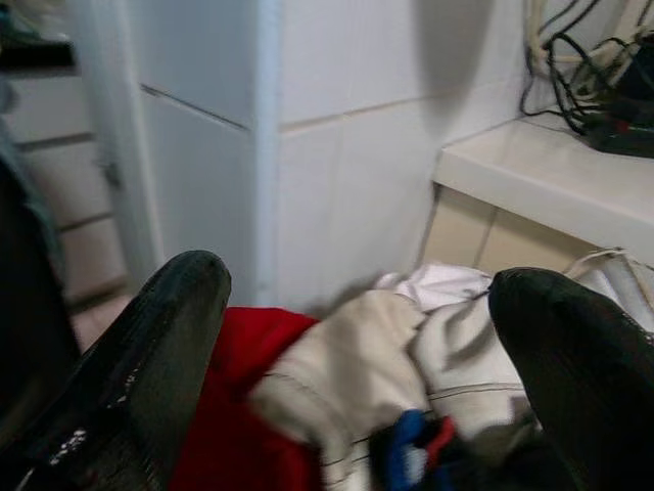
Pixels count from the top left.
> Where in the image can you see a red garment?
(246, 431)
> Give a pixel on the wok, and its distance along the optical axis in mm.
The camera can't see the wok from here.
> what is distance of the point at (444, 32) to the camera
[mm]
305 mm
